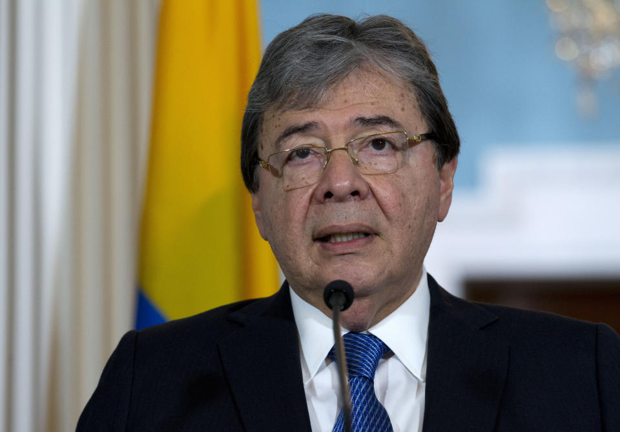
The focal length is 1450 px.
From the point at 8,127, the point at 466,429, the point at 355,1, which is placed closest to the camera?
the point at 466,429

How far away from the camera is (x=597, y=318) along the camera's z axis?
848cm

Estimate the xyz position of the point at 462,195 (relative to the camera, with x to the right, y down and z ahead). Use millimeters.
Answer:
(844, -111, 8023)

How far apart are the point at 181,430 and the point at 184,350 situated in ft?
1.02

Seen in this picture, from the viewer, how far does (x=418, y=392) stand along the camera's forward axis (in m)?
2.83

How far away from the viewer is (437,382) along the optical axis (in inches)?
108

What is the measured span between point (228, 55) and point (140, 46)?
0.44 meters

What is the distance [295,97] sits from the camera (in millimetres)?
3023

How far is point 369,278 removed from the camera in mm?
2791

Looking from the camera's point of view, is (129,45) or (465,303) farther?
(129,45)

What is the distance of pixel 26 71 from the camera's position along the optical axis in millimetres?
4477

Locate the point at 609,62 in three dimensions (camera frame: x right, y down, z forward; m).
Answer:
(1.59, -0.82, 7.70)

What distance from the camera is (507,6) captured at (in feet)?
26.6

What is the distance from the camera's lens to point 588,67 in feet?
25.3

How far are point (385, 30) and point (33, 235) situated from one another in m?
1.65

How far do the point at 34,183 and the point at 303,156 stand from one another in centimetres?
163

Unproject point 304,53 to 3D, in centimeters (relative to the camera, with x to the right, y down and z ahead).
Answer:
(-1, -34, 307)

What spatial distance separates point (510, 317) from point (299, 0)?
508 centimetres

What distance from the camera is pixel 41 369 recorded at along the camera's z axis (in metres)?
4.31

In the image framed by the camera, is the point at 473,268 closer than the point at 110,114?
No

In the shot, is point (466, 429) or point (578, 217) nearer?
point (466, 429)

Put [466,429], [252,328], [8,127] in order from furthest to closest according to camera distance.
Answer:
[8,127]
[252,328]
[466,429]

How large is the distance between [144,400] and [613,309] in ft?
19.5
